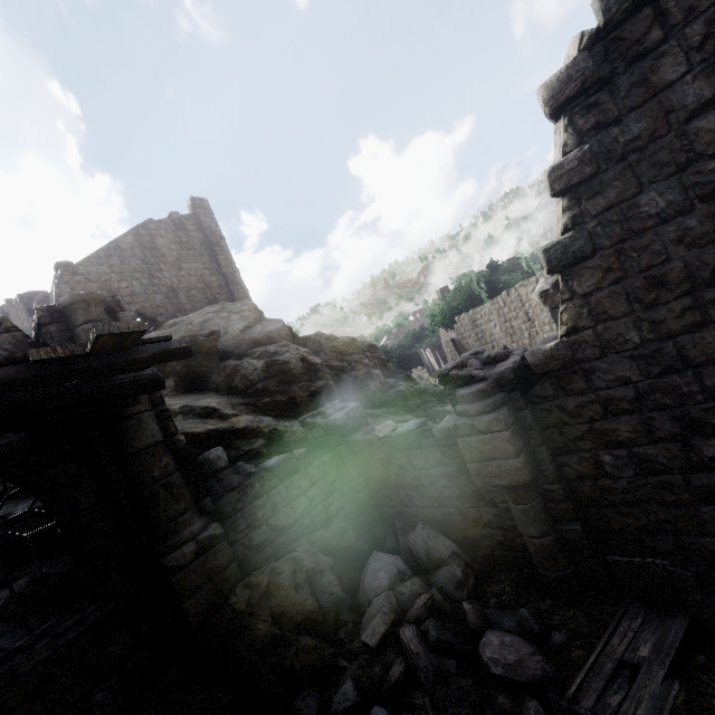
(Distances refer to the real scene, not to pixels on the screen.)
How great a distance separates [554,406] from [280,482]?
19.6 feet

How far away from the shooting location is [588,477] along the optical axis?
5855mm

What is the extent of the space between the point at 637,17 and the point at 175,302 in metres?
23.1

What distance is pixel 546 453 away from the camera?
235 inches

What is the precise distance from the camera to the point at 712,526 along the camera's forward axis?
16.3 feet

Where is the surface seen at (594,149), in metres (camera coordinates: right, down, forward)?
(3.15, -2.76, 4.74)

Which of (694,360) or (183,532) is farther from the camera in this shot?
(183,532)

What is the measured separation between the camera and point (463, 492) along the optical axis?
7.57m

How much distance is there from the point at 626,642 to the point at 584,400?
3133mm

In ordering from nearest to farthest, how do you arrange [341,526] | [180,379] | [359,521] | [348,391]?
[341,526]
[359,521]
[180,379]
[348,391]

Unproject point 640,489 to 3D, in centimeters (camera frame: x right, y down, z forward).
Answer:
(429, 200, 541)

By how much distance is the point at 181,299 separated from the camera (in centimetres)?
2250

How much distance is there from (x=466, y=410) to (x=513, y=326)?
16.2 meters

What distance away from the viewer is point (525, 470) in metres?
5.68

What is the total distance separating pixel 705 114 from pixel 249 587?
354 inches

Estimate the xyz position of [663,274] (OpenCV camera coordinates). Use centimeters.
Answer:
(395, -108, 462)

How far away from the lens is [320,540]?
8250mm

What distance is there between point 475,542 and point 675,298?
5.88 meters

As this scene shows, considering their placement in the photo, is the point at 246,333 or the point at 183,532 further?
the point at 246,333

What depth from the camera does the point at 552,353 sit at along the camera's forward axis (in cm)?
561

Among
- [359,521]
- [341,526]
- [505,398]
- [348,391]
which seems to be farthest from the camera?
[348,391]

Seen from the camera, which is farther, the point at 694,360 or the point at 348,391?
the point at 348,391

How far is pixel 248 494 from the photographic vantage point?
7.78 meters
